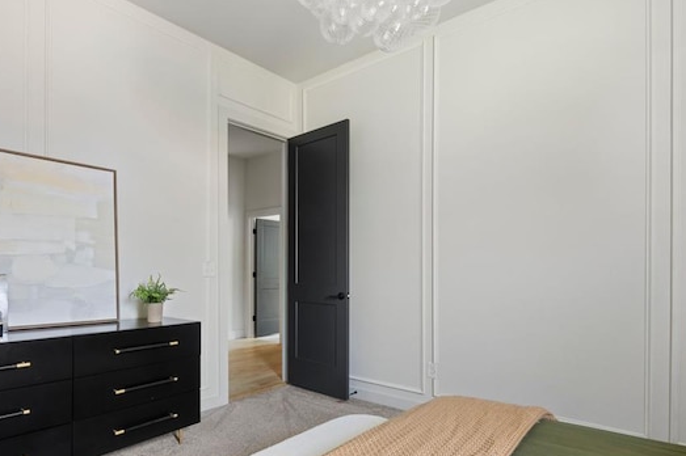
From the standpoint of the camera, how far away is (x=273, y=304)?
24.0 feet

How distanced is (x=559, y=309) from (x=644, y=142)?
43.6 inches

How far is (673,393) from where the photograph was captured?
250 centimetres

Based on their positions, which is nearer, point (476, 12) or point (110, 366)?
point (110, 366)

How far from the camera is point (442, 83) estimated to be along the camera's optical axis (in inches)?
134

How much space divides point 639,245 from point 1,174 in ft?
12.0

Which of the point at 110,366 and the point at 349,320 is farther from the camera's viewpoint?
the point at 349,320

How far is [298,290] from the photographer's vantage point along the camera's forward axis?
4.14 meters

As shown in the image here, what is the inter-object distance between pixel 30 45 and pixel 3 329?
168 cm

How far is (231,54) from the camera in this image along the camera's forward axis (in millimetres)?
3764

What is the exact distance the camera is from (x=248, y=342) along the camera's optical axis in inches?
258

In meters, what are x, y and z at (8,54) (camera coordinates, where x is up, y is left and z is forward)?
(1.01, 1.95, 2.39)

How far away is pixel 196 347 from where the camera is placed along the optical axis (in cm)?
283

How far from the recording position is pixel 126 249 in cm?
293

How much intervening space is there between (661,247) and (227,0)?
124 inches

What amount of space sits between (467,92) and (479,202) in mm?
836

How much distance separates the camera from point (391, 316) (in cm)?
365

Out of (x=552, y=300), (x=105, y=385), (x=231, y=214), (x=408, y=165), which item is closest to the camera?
(x=105, y=385)

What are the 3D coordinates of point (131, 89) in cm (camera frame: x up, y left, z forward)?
(100, 152, 302)

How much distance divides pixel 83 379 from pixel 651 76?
11.7 feet

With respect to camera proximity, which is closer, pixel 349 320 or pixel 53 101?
pixel 53 101

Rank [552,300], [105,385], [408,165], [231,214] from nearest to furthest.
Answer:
[105,385], [552,300], [408,165], [231,214]

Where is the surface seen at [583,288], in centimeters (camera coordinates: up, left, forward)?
(-37, -147, 278)
